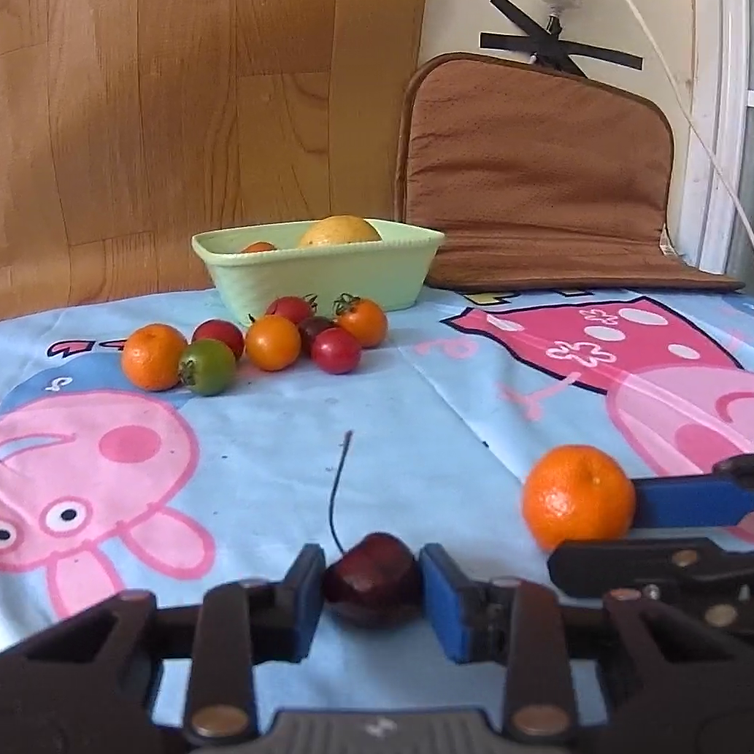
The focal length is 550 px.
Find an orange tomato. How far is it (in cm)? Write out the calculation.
Pixel: (271, 339)
Edges: (273, 314), (273, 371)
Size in pixels = 371 - 314 = 57 px
Real size ≈ 3.1 cm
Distance from the camera = focal length * real size / size in pixels = 550 * 3.1 / 57 = 29.9 cm
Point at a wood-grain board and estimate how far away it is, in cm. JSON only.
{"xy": [36, 109], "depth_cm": 36.3}
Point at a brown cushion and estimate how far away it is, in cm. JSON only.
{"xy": [542, 171], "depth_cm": 54.0}
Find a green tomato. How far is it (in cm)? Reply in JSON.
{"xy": [206, 363], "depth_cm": 26.1}
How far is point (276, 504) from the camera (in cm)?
19.9
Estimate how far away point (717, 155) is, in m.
0.56
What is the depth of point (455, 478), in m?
0.21
